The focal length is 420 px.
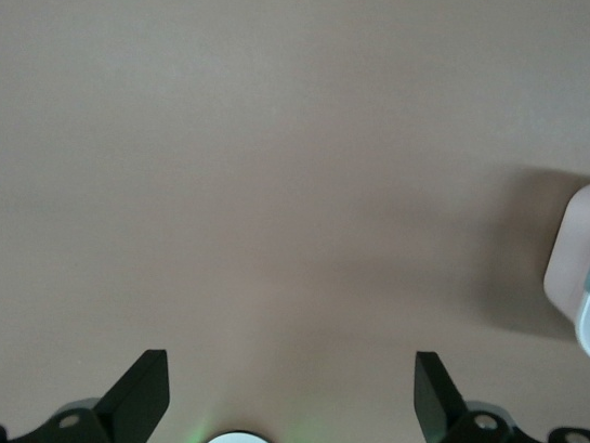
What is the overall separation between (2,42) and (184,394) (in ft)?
1.919

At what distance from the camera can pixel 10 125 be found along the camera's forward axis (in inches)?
24.29

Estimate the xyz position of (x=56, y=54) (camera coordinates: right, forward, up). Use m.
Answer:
(-0.329, 0.591, 0.231)

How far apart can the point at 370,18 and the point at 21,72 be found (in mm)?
491

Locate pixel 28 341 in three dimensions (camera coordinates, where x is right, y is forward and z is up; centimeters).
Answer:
(-42.6, 69.2, -19.2)

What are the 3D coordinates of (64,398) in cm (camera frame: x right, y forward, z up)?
(-38.0, 71.2, -29.1)

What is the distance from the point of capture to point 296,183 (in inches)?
24.16

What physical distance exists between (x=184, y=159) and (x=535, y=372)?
64.5 centimetres

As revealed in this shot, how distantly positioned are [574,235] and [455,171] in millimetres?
180

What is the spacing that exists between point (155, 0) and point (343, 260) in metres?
0.448

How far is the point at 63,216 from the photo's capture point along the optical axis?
0.643 m

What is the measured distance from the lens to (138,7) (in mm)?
572

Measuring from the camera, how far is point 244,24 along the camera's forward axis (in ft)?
1.868

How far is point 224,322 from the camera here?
66.8 centimetres

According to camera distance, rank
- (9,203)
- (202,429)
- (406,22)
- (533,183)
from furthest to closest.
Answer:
(202,429), (9,203), (533,183), (406,22)

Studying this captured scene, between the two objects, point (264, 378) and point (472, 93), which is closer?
point (472, 93)

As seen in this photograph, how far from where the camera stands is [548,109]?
57.1 centimetres

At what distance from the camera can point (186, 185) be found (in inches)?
24.53

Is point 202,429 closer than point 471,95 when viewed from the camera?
No

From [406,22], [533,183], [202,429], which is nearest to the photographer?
[406,22]

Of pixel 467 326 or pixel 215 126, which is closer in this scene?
pixel 215 126

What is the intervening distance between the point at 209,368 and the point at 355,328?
245 millimetres

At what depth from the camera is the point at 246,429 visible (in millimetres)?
710
